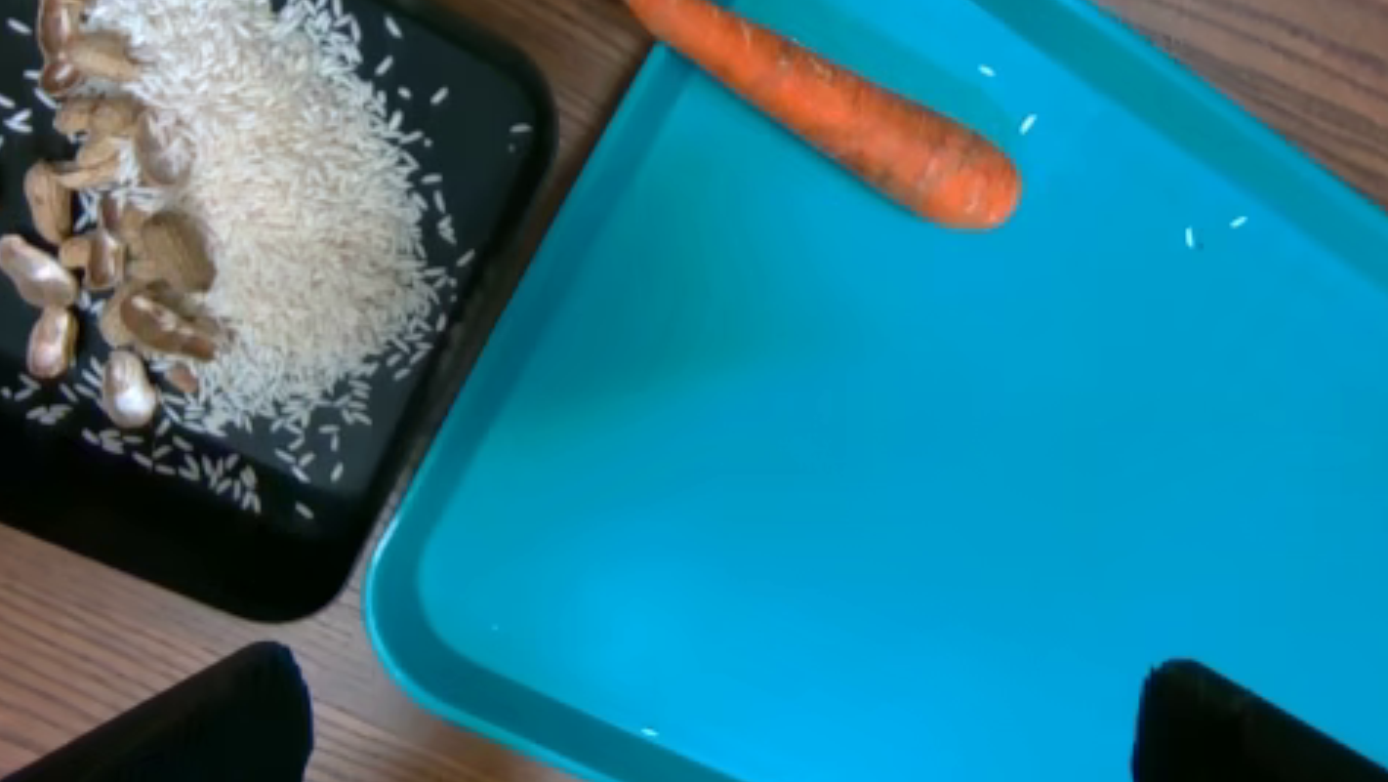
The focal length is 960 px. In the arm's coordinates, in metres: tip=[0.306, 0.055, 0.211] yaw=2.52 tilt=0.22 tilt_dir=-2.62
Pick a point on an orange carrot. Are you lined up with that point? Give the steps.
Orange carrot: at (915, 153)
Where the gripper would land: (659, 295)
Gap right in the picture: about 0.071 m
Gap up in the picture: about 0.046 m
Picture right, in the arm's axes = (cos(yaw), sin(yaw)) = (cos(2.52), sin(2.52)) = (-0.813, 0.582)
Picture up, in the arm's axes = (-sin(yaw), cos(yaw)) = (-0.582, -0.813)
Move = gap right * picture right + gap up * picture up = 0.071 * (-0.813, 0.582) + 0.046 * (-0.582, -0.813) = (-0.084, 0.004) m
Goal = tip + move = (0.306, 0.055) + (-0.084, 0.004) = (0.222, 0.059) m
Distance to move = sqrt((-0.084)^2 + 0.004^2) = 0.084 m
Lined up (within 0.02 m)? 0.084 >= 0.02, so no
